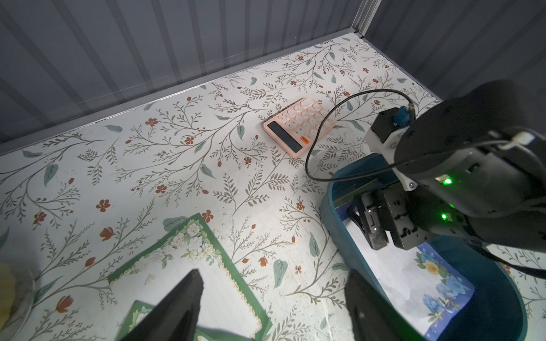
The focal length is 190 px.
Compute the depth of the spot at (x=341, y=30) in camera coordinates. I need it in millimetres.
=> It's roughly 591 millimetres from the lens.
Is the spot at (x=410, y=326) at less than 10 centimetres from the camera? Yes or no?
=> Yes.
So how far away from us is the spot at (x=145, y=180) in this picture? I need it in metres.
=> About 0.288 metres.
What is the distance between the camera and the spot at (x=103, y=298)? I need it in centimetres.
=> It's 22.0 centimetres away.
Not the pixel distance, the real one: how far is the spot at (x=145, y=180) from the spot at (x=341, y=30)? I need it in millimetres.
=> Roughly 656 millimetres.
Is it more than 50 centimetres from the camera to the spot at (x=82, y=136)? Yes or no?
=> No.
